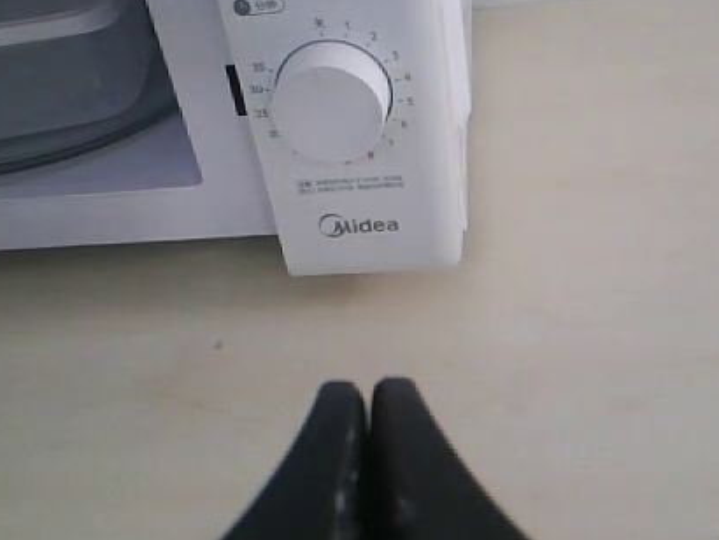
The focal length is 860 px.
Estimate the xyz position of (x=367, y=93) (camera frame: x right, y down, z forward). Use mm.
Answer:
(3, -66, 318)

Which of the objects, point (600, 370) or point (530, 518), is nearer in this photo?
point (530, 518)

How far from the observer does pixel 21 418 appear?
1.304 feet

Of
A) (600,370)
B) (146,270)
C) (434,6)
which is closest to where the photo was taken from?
(434,6)

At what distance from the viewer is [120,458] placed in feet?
1.207

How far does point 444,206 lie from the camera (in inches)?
14.73

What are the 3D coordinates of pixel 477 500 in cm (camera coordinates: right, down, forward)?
(1.2, 2.3, 8.7)

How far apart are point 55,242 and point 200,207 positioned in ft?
0.290

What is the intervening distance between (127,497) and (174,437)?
31mm

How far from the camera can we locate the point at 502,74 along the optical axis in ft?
1.853

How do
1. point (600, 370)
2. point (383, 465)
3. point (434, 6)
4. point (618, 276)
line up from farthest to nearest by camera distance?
point (618, 276) → point (600, 370) → point (434, 6) → point (383, 465)

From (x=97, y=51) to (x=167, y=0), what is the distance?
0.113 meters

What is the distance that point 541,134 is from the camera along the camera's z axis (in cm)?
50.0

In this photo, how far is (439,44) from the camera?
320 millimetres

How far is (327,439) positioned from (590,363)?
0.282m

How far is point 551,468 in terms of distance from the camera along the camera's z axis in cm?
32.6

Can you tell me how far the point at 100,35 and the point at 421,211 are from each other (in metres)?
0.187

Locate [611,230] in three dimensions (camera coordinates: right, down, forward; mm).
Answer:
(123, -19, 422)

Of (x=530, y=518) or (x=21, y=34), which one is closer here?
(x=530, y=518)

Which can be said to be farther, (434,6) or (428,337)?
(428,337)

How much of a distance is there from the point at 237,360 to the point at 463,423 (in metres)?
0.112

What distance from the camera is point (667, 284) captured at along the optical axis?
388mm

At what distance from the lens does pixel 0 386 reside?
415mm
